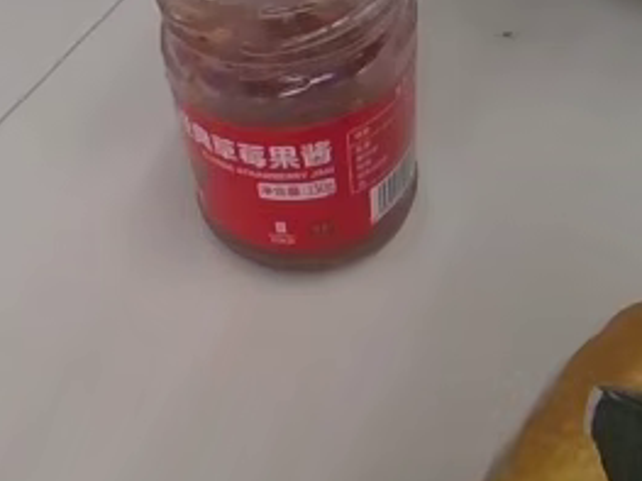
<question>Along the camera's depth axis, how much farther is point [145, 150] than point [120, 450]?</question>
<answer>Subtracting the depth of point [120, 450] from that of point [145, 150] gives 2.5 in.</answer>
<question>Along the camera's depth axis, how much farther is point [69, 257] than point [111, 455]?</question>
<answer>Subtracting the depth of point [111, 455] from that of point [69, 257] gives 1.6 in.</answer>
<question>what is distance of point [72, 240] to the camera</question>
<answer>Relative to the camera, point [72, 240] sits at a depth of 10.3 in.</answer>
<question>Could you estimate how far point [457, 303] is from the camera?</question>
<answer>The estimated depth of point [457, 303] from the camera is 9.3 in.</answer>
<question>what is distance of point [84, 313] to the camera</question>
<answer>Relative to the camera, point [84, 313] sits at a depth of 9.6 in.</answer>
<question>Estimate the real-world distance between point [111, 455] and point [84, 313].</question>
<answer>Going straight from point [111, 455] to point [84, 313] covers 1.7 in.</answer>
